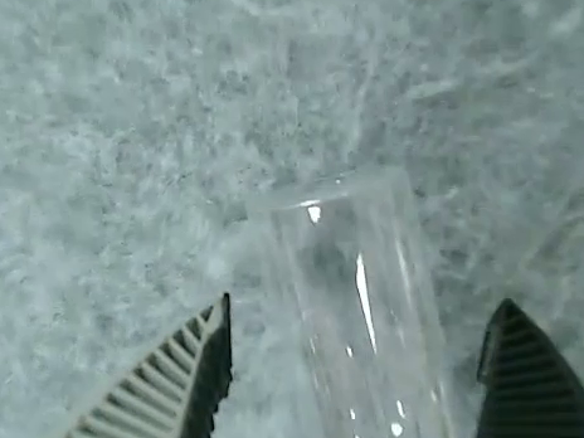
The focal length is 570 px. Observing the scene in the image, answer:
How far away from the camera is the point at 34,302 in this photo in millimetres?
165

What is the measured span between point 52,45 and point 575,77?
0.506 ft

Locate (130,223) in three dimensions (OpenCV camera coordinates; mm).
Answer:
(-47, 1, 166)

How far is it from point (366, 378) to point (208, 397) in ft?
0.247

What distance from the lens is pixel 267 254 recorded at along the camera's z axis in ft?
0.552

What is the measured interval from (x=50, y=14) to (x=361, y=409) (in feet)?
0.481

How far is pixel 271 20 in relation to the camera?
16.9 cm

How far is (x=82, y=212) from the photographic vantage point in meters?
0.166

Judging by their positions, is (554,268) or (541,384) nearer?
(541,384)

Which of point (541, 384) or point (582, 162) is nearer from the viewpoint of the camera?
point (541, 384)

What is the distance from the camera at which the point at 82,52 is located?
6.56 inches

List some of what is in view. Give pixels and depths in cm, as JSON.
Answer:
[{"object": "bottle", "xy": [360, 325], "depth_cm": 16.9}]

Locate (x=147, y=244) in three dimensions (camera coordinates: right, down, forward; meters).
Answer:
(-0.042, 0.008, 0.166)

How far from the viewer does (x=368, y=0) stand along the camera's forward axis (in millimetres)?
171

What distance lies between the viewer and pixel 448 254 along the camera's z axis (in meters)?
0.171

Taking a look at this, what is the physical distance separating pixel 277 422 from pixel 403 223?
0.071 meters

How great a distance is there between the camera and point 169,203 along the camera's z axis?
167 millimetres
